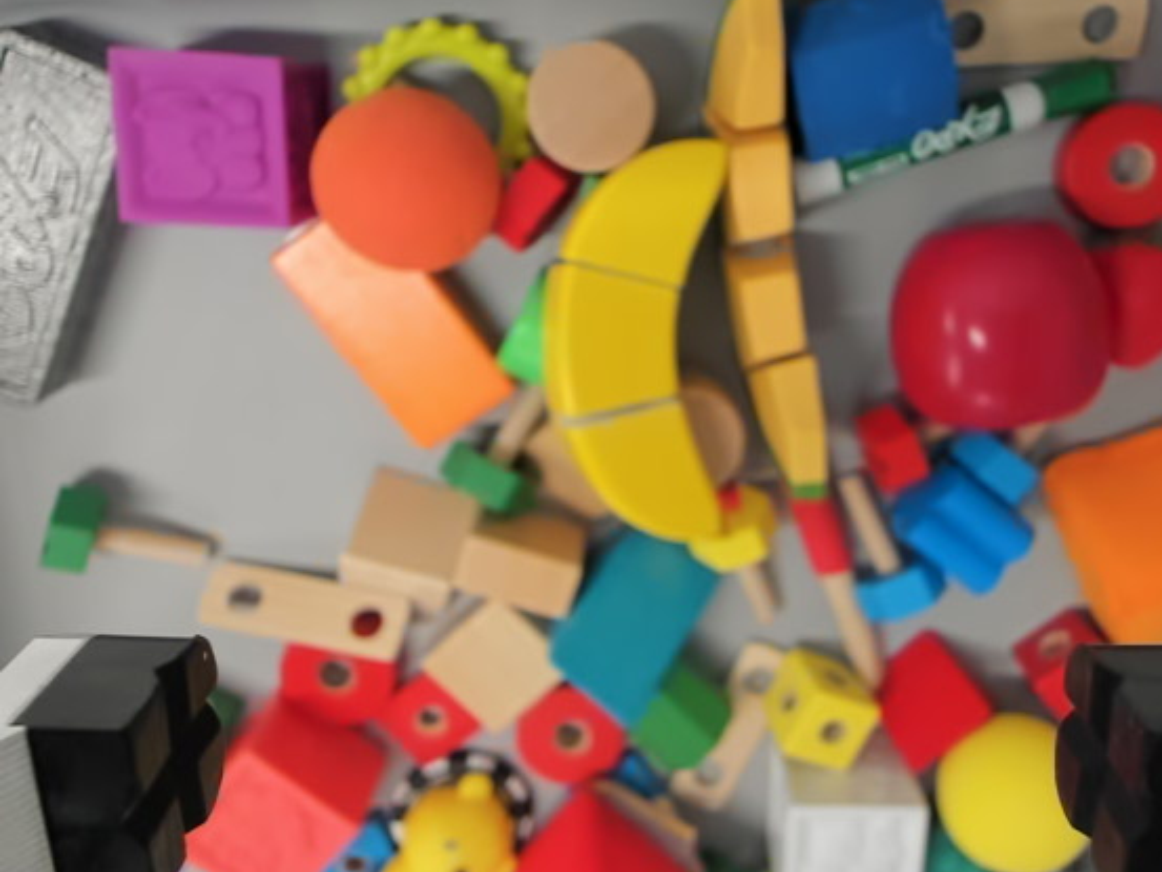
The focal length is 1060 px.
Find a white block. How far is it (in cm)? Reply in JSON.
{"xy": [843, 828], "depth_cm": 42.5}
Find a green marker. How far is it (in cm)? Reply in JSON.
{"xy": [1081, 87], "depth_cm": 39.0}
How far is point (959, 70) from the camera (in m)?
0.400
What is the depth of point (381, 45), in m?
0.370
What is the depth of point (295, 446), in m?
0.428
